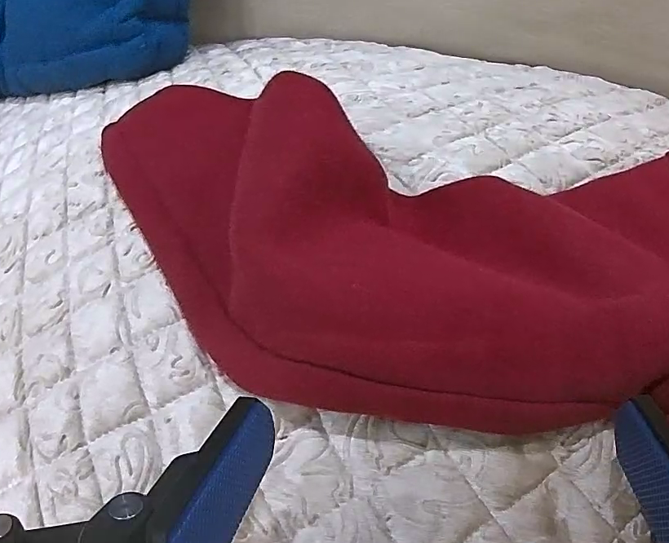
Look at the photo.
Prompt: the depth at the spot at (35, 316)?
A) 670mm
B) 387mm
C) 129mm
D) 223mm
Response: D

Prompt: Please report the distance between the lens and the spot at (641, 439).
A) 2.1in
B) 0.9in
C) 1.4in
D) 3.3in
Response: D

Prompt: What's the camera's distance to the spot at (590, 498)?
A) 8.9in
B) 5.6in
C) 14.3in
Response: B

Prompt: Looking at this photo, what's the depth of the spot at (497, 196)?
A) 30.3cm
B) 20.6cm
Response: B

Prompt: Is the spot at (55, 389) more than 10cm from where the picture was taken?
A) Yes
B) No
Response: A

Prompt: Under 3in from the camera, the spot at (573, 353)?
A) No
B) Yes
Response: A

